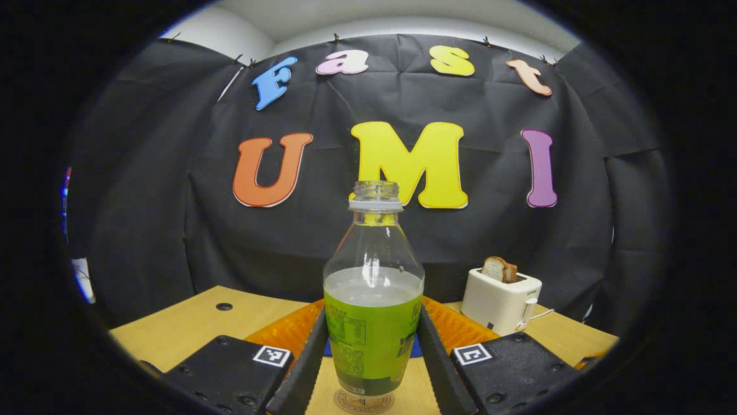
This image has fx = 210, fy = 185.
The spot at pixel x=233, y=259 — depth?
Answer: Looks like 0.548 meters.
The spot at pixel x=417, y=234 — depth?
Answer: Looks like 0.505 meters.
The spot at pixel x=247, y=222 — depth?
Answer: Looks like 0.552 meters.
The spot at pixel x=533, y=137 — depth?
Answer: Looks like 0.475 meters.
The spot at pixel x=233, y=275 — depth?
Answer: Looks like 0.553 meters.
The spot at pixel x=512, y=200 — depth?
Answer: Looks like 0.489 meters.
